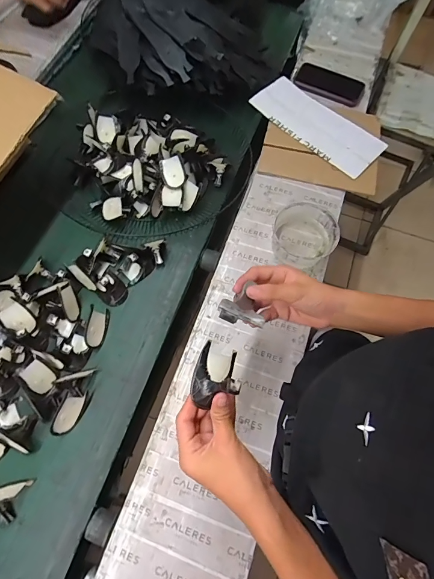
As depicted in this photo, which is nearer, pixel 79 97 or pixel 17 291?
pixel 17 291

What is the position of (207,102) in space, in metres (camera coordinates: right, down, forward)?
(-0.021, -0.424, 0.759)

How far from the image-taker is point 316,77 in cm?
80.0

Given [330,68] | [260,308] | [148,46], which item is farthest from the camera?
[330,68]

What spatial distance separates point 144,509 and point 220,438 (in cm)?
24.0

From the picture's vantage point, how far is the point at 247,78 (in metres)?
0.79

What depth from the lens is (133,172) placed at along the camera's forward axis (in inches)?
26.35

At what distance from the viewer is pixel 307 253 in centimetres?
63.6

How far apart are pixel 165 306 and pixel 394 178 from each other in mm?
1328

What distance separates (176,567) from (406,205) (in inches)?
67.25

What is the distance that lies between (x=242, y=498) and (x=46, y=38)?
111.4cm

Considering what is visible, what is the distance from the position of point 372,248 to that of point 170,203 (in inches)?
49.73

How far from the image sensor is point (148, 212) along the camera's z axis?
685 millimetres

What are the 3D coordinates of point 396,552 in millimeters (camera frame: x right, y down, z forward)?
(121, 177, 231)

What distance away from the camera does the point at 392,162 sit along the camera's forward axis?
56.19 inches

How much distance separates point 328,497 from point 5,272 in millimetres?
694

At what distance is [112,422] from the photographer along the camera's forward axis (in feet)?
1.81

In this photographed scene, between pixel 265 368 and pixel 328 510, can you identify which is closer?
pixel 328 510

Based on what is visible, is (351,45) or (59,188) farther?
(351,45)

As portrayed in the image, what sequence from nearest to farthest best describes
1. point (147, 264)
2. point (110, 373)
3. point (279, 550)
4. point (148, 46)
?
point (279, 550), point (110, 373), point (147, 264), point (148, 46)

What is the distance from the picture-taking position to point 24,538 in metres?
0.49

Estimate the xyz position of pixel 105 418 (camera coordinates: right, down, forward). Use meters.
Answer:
(-0.183, 0.210, 0.552)

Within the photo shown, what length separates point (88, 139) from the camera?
0.71 metres
